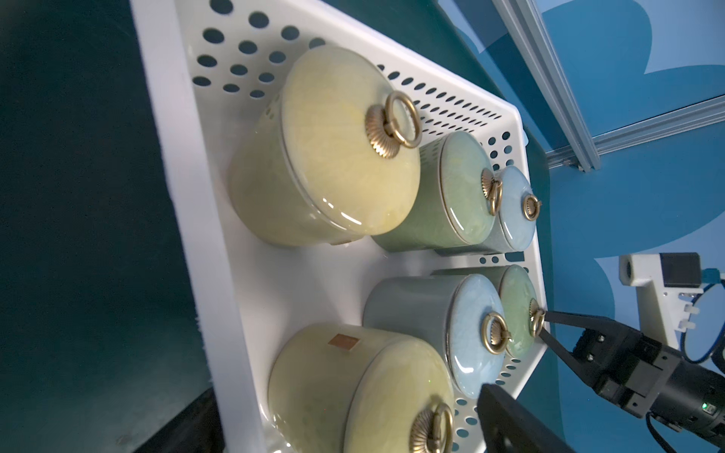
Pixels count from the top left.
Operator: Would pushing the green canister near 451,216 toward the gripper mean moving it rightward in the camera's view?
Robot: no
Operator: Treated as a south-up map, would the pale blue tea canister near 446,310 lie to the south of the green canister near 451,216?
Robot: no
